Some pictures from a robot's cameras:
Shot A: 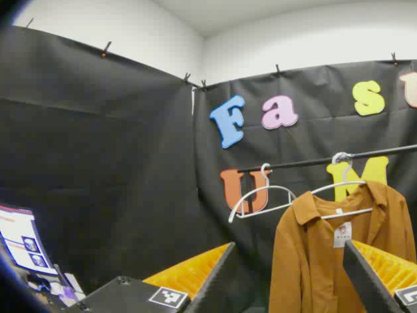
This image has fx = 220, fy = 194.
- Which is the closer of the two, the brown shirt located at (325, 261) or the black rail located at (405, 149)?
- The black rail
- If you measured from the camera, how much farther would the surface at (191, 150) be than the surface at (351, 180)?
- 44.2 cm
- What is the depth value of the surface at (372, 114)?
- 83.9 cm
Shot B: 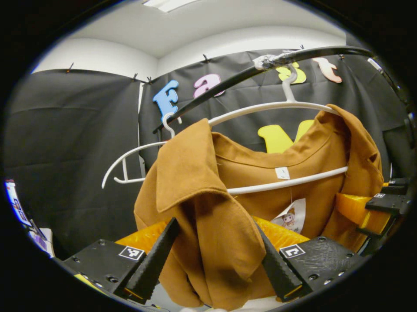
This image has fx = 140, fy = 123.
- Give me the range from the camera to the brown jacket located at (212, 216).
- 9.2 cm
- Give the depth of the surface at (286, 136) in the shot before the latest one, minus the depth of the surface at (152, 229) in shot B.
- 98.4 cm
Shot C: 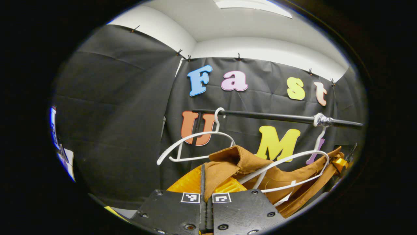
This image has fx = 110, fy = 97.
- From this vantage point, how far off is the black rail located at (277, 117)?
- 19.3 cm
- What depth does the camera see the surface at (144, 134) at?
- 66.3 cm
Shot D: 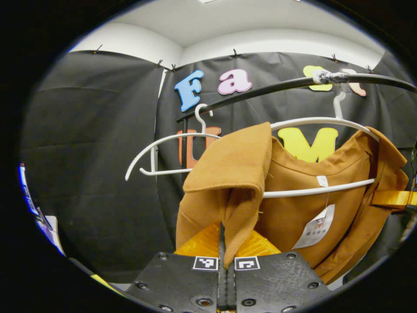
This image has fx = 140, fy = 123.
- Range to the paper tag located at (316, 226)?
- 12.1 cm
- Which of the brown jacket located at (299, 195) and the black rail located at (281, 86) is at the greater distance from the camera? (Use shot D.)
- The black rail
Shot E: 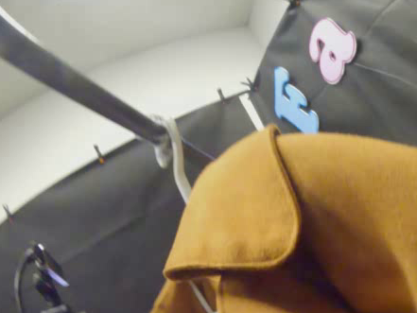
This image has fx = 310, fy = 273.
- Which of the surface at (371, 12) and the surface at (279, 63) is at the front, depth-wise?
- The surface at (371, 12)
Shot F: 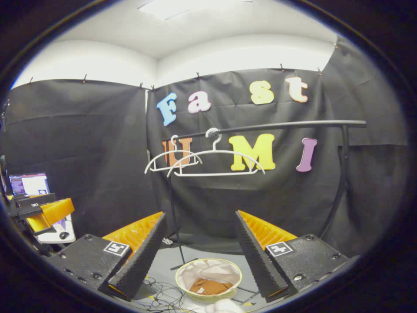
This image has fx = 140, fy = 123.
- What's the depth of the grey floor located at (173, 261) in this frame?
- 87.9 cm
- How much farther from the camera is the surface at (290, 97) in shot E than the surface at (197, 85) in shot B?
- 35.4 cm
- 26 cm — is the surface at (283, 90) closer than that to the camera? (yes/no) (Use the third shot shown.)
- No
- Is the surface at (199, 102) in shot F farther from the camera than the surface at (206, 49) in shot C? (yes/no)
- No
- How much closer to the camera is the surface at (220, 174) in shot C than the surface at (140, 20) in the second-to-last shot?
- 202.3 cm
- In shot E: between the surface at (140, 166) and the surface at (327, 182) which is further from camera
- The surface at (140, 166)
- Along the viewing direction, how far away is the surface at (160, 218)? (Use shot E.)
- 129.8 cm
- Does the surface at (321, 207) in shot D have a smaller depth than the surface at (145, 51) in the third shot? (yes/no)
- Yes
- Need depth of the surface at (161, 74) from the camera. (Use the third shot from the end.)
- 87.7 cm
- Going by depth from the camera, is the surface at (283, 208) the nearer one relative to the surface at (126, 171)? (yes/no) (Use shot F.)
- Yes
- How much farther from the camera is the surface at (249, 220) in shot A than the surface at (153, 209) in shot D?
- 31.6 cm
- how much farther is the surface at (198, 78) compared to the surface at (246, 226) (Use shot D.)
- 72.5 cm
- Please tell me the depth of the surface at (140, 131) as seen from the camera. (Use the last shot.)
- 124.8 cm
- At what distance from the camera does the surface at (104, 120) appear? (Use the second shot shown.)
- 67.0 cm
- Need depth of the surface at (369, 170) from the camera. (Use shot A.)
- 80.5 cm
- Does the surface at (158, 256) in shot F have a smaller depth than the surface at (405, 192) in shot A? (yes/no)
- No
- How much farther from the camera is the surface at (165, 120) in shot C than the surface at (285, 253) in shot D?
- 76.1 cm
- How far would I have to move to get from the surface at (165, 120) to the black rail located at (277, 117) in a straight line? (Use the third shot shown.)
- 80.4 cm
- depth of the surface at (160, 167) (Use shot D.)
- 87.5 cm
